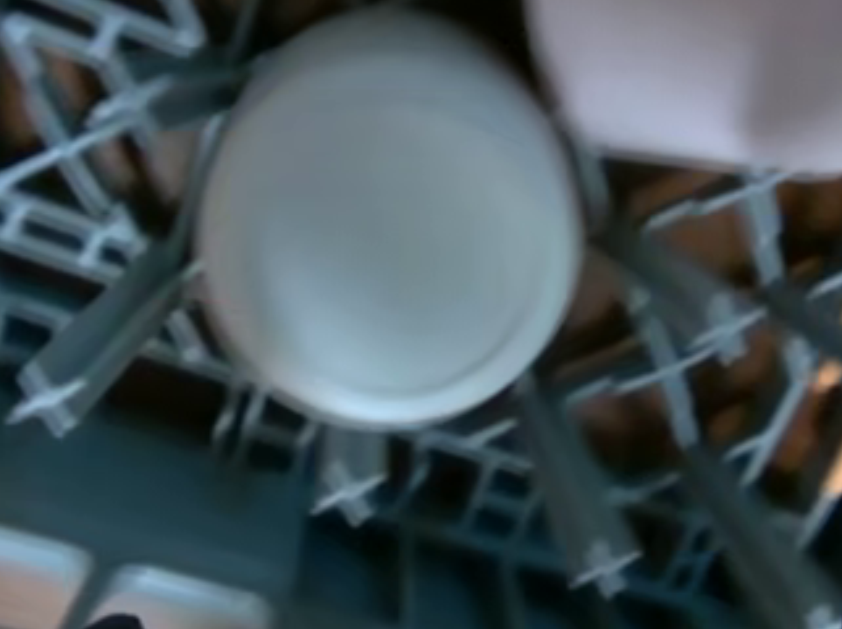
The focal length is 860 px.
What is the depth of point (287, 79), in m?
0.12
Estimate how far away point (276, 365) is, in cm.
13.1
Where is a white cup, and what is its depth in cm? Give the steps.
Position in the image: (392, 218)
Edge pixels: (389, 14), (389, 425)
Size in pixels = 425 - 14 = 411 px
Actual size ~ 6.3 cm
Distance from the camera = focal length * actual size / size in pixels = 860 * 6.3 / 411 = 13.2 cm
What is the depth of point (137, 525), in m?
0.20
